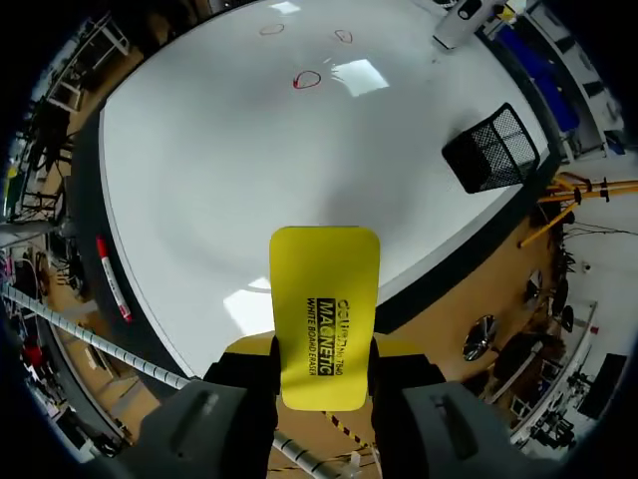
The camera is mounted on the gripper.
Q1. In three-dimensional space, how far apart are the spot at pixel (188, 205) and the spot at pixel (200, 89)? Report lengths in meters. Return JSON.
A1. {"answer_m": 0.170}

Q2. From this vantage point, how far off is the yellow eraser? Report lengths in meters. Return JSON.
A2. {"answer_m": 0.090}

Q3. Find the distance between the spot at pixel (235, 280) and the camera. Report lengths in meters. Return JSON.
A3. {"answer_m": 0.211}

